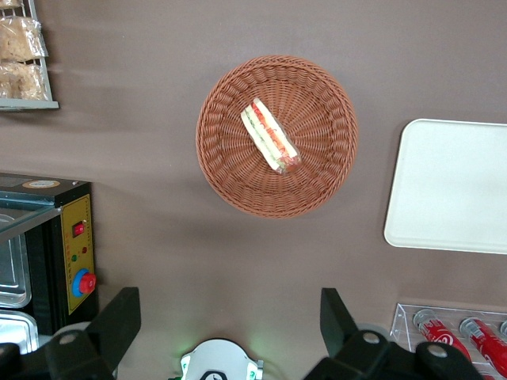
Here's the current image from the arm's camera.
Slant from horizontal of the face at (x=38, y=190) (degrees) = 87°
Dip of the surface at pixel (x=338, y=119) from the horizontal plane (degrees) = 59°
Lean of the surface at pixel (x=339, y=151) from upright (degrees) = 34°
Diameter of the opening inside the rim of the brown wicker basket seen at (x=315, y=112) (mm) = 274mm
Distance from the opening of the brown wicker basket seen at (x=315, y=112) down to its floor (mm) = 47mm
